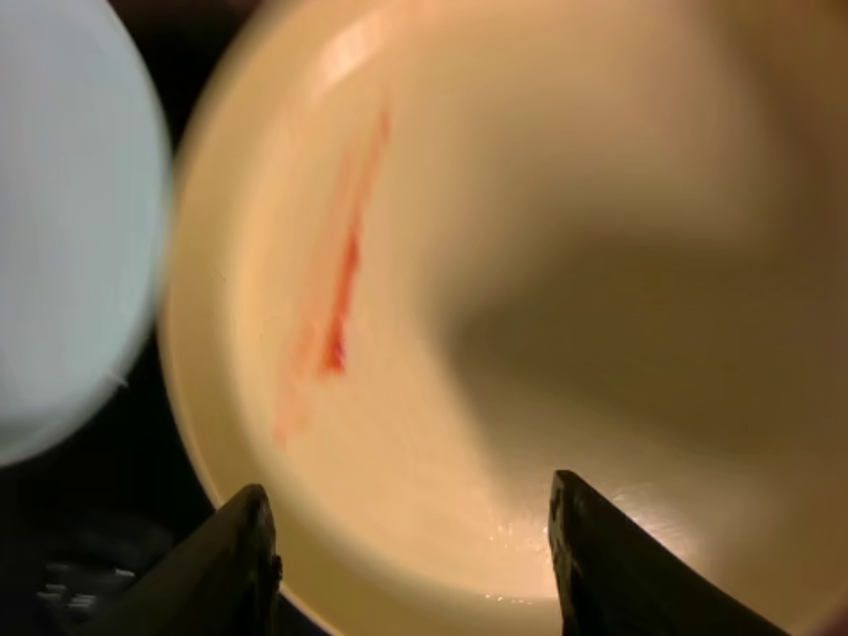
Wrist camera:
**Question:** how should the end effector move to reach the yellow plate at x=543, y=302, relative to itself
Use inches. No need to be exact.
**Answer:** 2 right, 0 up, 3 forward

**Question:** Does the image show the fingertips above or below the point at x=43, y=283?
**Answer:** below

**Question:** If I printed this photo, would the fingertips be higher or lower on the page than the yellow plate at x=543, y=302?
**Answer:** lower

